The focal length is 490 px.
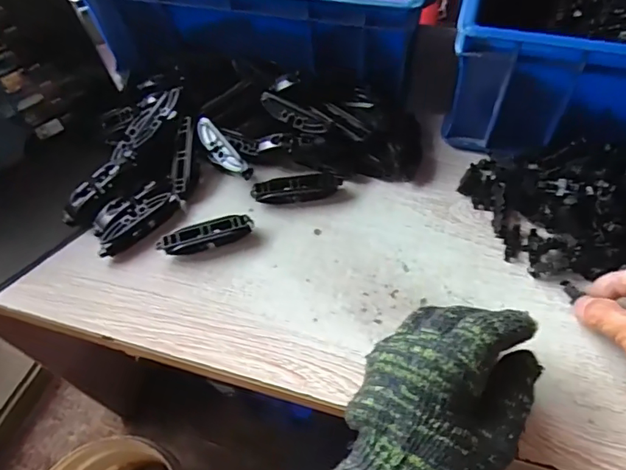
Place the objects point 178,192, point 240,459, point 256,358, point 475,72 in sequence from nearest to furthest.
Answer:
1. point 256,358
2. point 475,72
3. point 178,192
4. point 240,459

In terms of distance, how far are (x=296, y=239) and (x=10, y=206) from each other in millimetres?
291

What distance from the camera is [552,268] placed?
0.388 m

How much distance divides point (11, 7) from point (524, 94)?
0.450 meters

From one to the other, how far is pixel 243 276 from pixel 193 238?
5.5 cm

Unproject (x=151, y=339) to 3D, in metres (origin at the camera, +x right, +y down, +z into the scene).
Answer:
(-0.129, 0.083, 0.388)

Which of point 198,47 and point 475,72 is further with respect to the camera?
point 198,47

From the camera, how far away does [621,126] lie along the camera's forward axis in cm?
40.7

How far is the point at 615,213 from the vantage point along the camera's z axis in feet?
1.266

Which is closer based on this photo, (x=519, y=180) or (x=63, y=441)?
(x=519, y=180)

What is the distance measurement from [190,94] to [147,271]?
7.88 inches

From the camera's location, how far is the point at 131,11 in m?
0.476

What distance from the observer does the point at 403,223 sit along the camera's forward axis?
43.0 centimetres

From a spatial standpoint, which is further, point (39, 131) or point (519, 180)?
point (39, 131)

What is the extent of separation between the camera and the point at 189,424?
3.491 feet

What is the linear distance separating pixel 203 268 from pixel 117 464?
2.388 ft

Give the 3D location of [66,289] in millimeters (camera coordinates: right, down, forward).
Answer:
(-207, 46, 410)

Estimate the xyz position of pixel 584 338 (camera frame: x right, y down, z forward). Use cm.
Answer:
(20.4, 7.8, 36.6)

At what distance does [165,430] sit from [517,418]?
95.1cm

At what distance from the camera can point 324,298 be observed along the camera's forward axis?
0.395 m

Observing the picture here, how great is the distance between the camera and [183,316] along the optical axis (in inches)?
15.84

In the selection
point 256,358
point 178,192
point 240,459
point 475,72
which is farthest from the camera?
point 240,459

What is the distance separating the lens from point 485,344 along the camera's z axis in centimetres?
28.0
